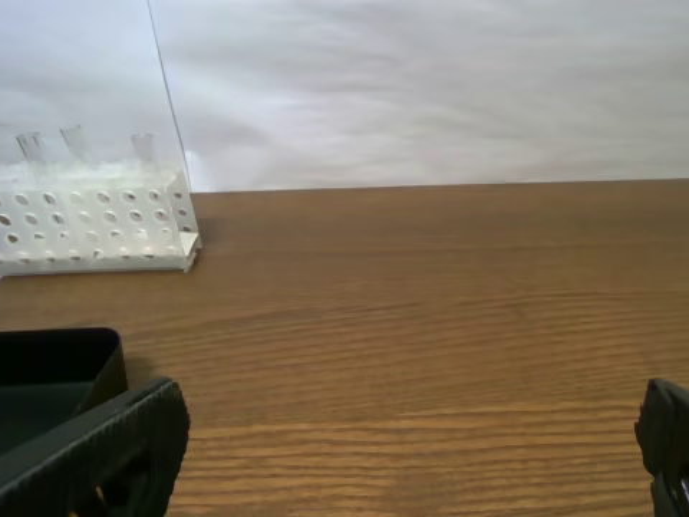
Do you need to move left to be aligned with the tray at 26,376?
yes
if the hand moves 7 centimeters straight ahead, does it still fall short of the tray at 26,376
yes
